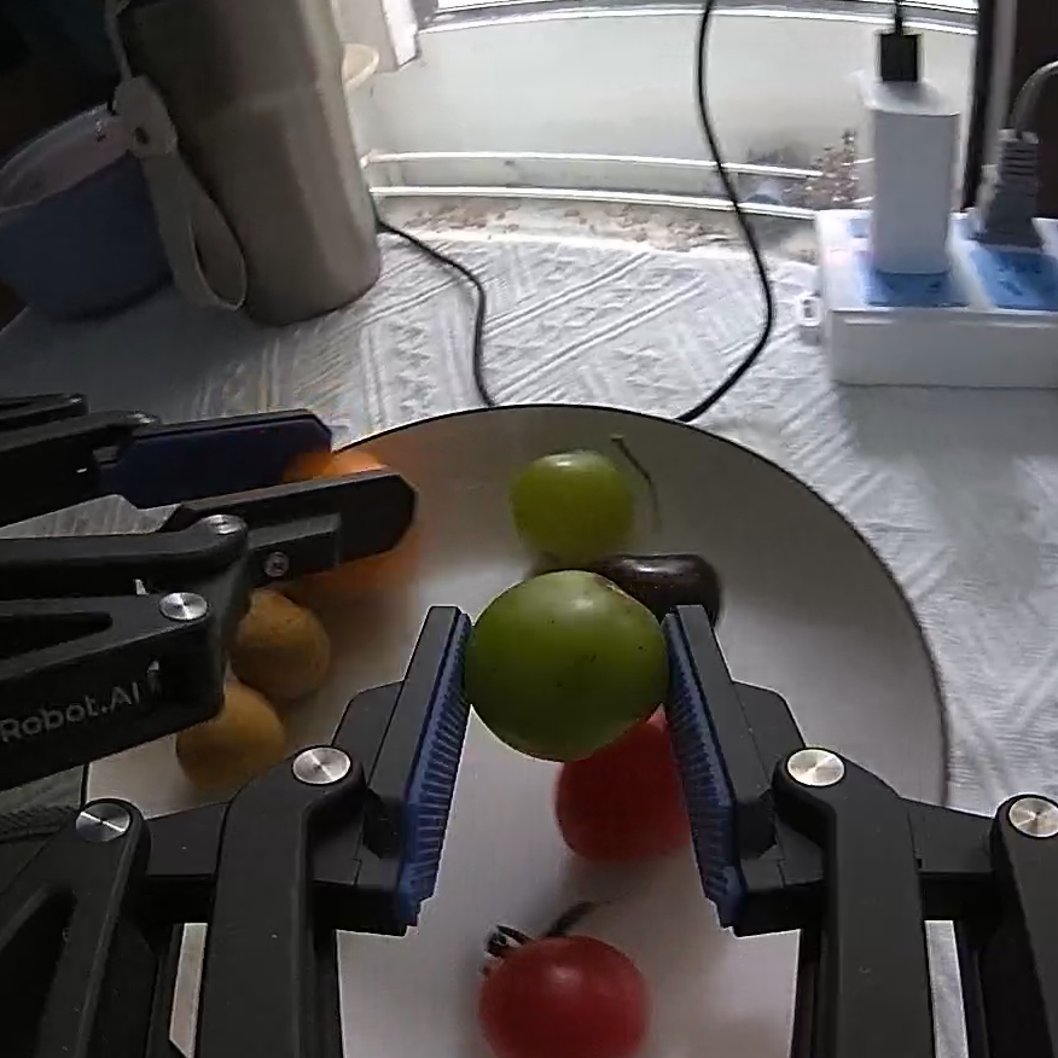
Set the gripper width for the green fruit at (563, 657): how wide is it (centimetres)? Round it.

3 centimetres

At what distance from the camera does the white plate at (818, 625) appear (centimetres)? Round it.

15 centimetres

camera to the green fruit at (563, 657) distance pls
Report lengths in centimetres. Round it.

10 centimetres

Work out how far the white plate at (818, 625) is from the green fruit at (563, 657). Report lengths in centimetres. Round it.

7 centimetres

